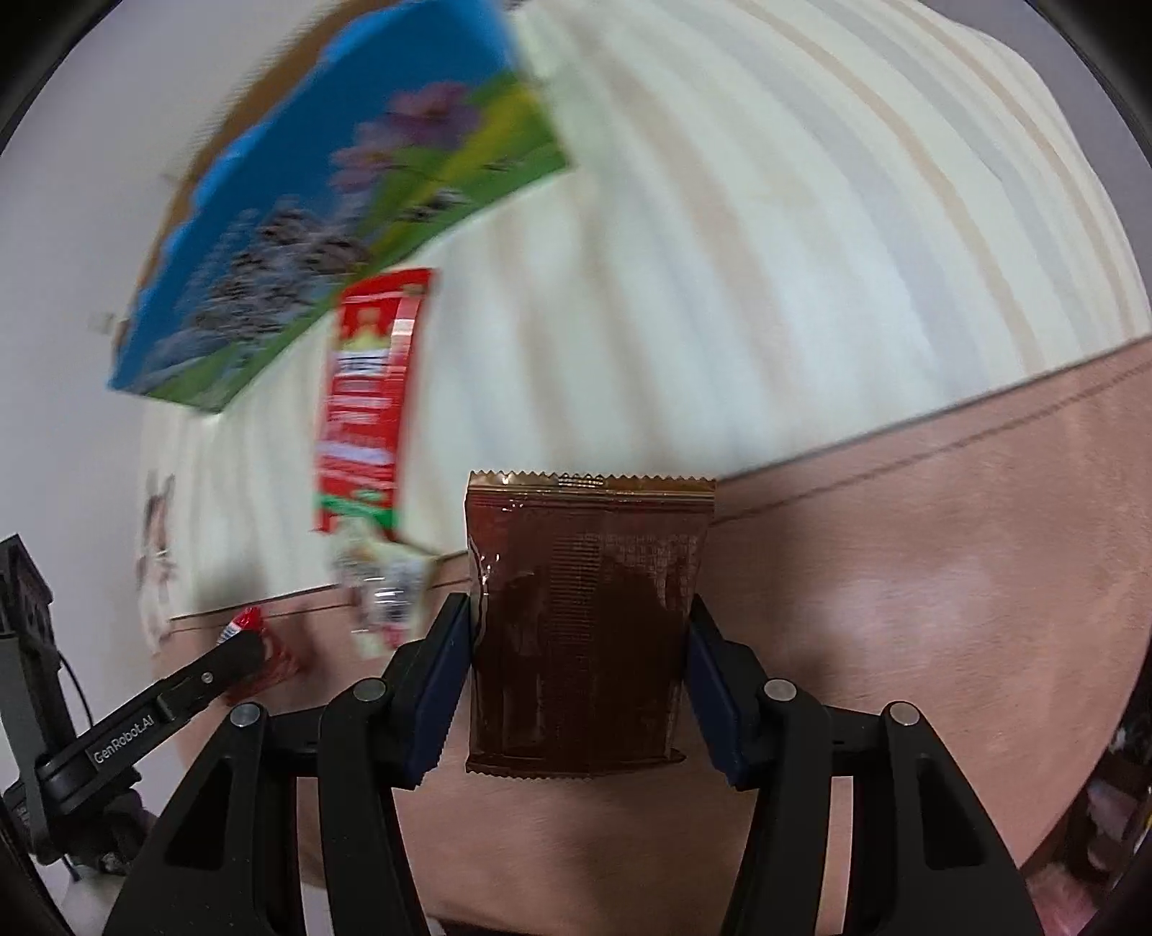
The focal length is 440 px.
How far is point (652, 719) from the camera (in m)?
0.100
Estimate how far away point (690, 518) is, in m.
0.102
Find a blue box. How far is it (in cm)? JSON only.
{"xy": [339, 209], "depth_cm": 13.9}
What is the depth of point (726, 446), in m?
0.136
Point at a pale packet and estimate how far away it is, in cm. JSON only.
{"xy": [382, 584], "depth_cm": 19.1}
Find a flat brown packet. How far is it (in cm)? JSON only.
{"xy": [584, 627], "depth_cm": 10.3}
